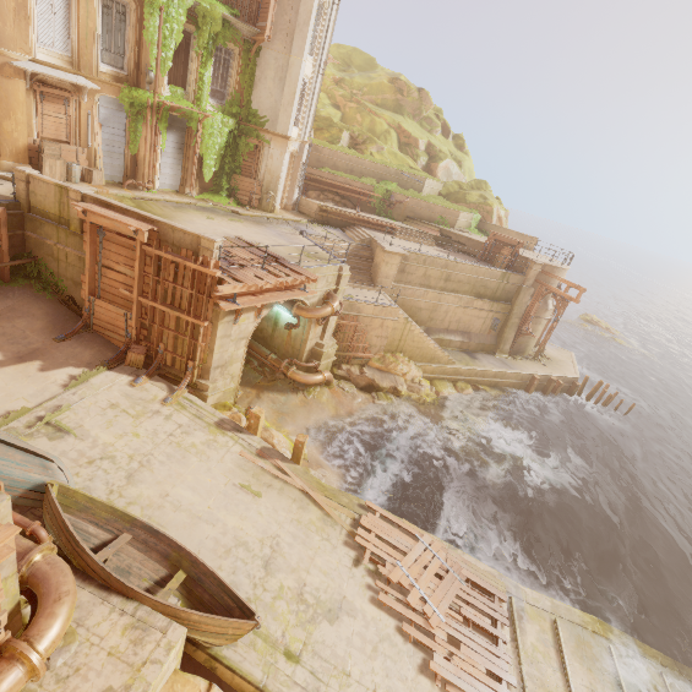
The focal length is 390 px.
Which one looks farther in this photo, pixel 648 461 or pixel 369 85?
pixel 369 85

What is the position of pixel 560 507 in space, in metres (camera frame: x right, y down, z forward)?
(10.27, 7.71, 19.39)

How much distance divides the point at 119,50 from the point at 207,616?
73.5 feet

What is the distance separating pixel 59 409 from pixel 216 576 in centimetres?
664

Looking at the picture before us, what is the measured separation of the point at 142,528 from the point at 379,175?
27.7 metres

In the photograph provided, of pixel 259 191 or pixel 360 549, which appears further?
pixel 259 191

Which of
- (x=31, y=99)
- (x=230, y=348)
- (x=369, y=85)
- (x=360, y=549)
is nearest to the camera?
(x=360, y=549)

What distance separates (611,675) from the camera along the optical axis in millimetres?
12269

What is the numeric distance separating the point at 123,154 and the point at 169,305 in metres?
11.3

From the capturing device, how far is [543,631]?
502 inches

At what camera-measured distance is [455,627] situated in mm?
11394

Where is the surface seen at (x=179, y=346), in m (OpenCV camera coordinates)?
(-6.01, -0.03, 14.02)

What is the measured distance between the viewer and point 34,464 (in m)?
8.77

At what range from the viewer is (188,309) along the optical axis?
13.1m

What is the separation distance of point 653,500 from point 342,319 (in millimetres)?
20186

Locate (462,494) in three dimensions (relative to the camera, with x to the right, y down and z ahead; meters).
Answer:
(5.27, 6.69, 18.24)

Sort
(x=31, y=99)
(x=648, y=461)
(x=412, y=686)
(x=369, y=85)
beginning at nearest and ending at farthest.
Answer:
(x=412, y=686) → (x=31, y=99) → (x=648, y=461) → (x=369, y=85)

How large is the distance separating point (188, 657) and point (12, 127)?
66.0 feet

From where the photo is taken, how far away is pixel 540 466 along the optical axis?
21670 millimetres

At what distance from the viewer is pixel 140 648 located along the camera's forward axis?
7.09m

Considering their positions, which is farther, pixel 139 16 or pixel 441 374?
pixel 441 374

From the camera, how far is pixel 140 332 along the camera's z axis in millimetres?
14227

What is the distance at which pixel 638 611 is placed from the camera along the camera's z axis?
1575cm
